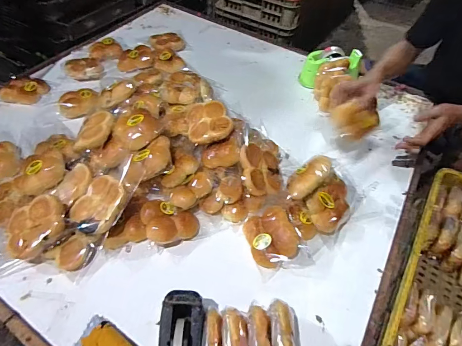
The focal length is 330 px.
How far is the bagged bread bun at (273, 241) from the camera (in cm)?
71.2
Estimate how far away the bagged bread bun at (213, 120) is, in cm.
81.9
